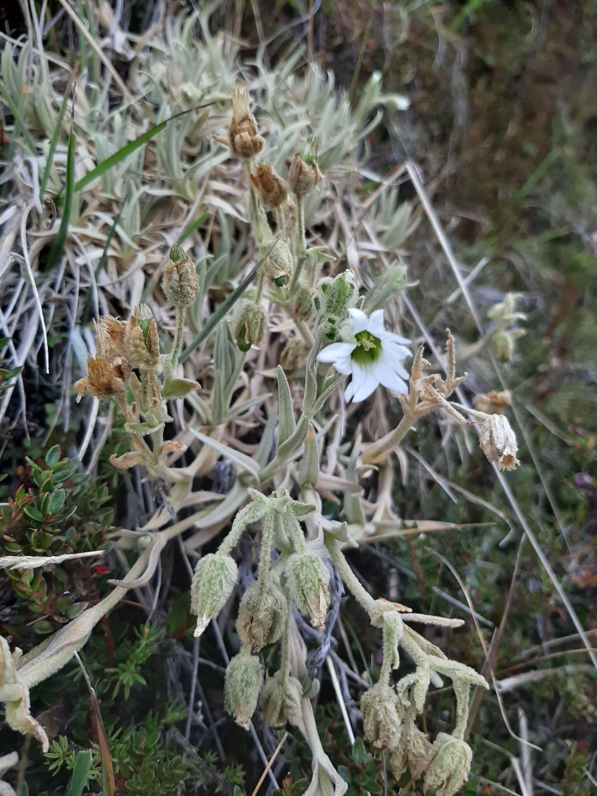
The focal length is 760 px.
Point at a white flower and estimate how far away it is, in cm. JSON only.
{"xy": [369, 356], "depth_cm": 14.1}
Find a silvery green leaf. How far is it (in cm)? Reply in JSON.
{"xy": [284, 409], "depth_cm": 15.6}
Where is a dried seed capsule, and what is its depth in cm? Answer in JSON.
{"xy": [211, 587], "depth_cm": 13.5}
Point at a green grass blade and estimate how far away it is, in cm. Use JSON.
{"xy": [126, 151], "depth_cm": 18.4}
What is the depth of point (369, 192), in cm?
25.2
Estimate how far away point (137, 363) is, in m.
0.139
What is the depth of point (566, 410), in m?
0.241
